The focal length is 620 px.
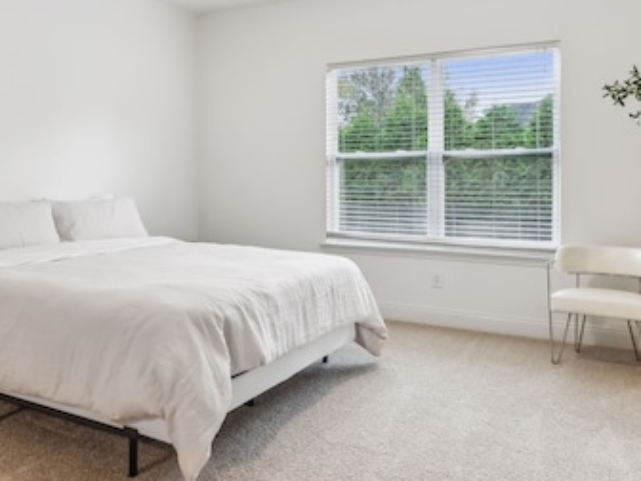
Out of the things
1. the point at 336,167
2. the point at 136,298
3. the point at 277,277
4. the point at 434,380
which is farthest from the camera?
the point at 336,167

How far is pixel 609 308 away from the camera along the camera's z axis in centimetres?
390

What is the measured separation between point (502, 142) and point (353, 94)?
125cm

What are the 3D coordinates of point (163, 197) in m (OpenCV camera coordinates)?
(-1.42, -0.39, 5.43)

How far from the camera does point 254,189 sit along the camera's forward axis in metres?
5.65

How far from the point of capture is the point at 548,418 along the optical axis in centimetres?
328

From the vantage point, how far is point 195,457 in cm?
227

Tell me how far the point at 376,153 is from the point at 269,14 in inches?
62.7

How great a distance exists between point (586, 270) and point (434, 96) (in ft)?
5.49

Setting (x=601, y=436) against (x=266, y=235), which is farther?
(x=266, y=235)

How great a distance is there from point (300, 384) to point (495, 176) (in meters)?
2.29

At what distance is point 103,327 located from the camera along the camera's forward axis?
7.93ft

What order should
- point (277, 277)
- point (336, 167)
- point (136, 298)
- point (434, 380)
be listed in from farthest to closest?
point (336, 167) > point (434, 380) > point (277, 277) > point (136, 298)

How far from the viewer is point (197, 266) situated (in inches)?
127

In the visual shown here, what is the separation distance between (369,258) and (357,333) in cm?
137

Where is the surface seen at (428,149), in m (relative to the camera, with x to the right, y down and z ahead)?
(0.83, -0.73, 5.03)

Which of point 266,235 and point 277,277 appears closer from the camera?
point 277,277

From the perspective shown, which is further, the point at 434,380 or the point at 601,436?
the point at 434,380

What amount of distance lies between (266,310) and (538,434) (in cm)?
136

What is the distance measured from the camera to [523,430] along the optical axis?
3.12 metres

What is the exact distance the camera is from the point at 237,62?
5580 mm

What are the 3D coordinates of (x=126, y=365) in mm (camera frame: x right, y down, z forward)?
(-746, 477, 2356)

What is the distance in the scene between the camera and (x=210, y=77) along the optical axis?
5723 millimetres
